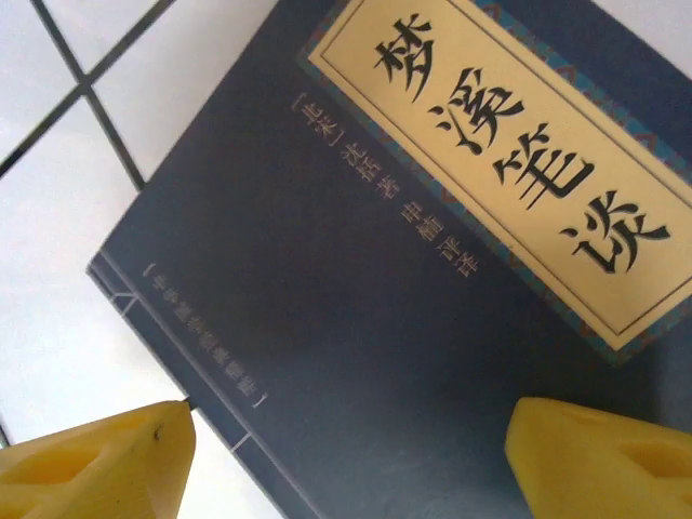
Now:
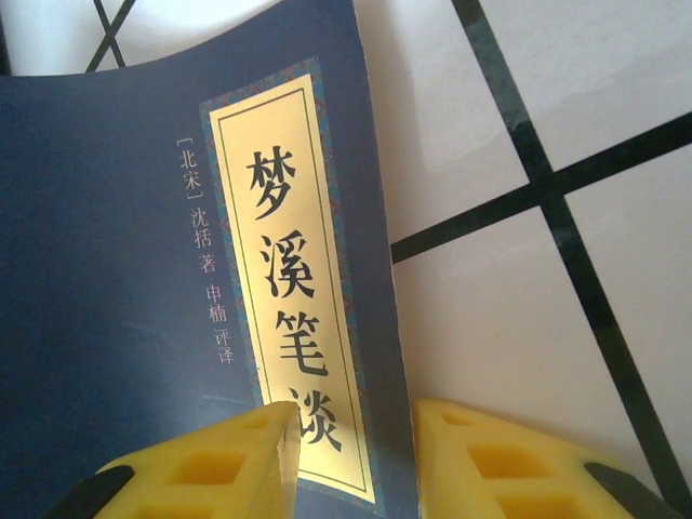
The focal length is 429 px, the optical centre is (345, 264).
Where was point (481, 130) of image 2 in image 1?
out of view
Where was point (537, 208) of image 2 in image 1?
out of view
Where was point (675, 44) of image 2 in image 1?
out of view
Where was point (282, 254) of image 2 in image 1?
moved
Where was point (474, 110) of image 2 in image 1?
out of view
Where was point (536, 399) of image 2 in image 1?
out of view
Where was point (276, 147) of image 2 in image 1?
moved
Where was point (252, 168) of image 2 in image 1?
moved
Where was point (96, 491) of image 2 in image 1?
on the gripper
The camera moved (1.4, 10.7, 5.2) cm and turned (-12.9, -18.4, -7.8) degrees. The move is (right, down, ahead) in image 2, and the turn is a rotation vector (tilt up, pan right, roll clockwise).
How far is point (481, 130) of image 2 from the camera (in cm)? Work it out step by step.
Match in image 1: out of view, so can't triangulate
Depth by eye ≈ 7.3 cm
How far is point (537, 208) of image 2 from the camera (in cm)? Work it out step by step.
Match in image 1: out of view, so can't triangulate
Depth by eye ≈ 7.0 cm
